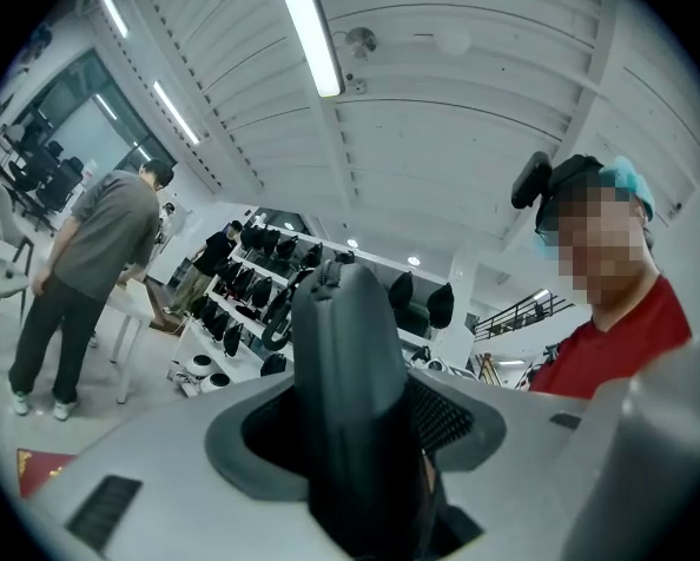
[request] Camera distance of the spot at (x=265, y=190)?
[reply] 117.0 inches
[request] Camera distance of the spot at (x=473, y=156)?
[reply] 43.8 inches
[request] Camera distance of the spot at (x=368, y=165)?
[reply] 67.6 inches
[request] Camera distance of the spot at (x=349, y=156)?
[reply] 67.0 inches
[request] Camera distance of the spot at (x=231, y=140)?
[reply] 80.6 inches
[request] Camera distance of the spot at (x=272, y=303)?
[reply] 45.9 inches
